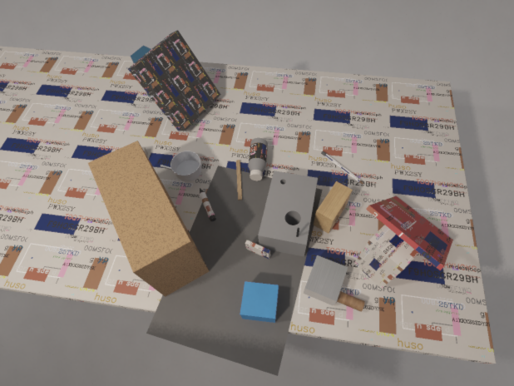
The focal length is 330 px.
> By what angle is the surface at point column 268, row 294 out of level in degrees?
0°
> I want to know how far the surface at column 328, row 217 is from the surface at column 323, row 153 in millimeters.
223 millimeters
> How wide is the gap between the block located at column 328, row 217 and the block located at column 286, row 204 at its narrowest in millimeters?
9 millimeters
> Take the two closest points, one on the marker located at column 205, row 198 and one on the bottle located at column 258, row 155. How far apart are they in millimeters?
114 millimeters
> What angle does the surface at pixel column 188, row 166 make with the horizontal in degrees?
0°
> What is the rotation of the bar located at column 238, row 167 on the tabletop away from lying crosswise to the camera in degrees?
86°
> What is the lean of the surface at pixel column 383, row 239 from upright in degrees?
90°
